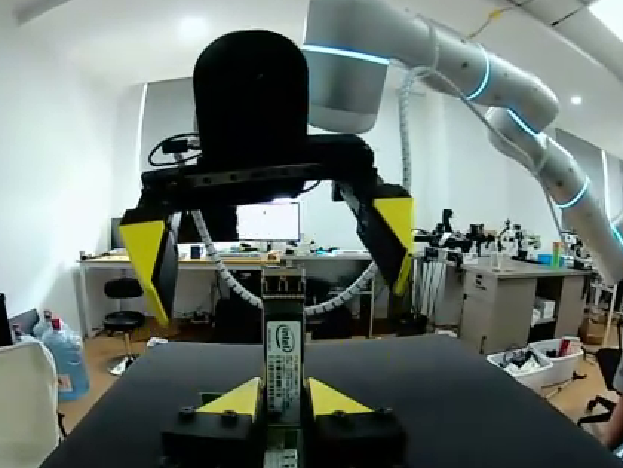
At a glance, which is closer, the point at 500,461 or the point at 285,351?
the point at 285,351

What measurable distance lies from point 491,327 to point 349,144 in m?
1.927

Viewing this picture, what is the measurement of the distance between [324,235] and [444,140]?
5.404ft

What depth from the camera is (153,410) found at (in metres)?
0.344

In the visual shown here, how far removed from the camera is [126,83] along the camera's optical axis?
271.9 cm

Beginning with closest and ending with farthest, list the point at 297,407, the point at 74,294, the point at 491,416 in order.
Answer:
the point at 297,407 → the point at 491,416 → the point at 74,294

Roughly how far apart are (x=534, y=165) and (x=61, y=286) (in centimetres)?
293.4

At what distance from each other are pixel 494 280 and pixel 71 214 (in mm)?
3269

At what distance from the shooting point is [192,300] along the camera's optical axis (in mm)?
2846

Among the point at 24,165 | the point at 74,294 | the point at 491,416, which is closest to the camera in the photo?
the point at 491,416

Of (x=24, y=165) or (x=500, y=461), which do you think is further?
(x=24, y=165)

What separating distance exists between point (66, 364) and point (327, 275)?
7.278 ft

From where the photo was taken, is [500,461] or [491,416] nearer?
[500,461]

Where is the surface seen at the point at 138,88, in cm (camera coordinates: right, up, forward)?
(-186.3, 168.3, 282.8)

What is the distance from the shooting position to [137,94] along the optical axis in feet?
9.277

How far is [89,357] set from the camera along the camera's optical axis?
1843 mm

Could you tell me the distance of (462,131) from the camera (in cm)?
303.9

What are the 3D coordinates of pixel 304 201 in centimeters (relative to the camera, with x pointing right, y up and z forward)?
(-6.2, 31.6, 301.4)

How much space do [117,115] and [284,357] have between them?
3725 millimetres

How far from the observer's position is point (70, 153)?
208.1 cm

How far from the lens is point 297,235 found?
9.119ft

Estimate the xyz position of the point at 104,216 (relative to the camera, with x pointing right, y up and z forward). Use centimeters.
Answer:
(-209.5, 23.0, 268.5)

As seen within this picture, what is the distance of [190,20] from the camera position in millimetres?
1902
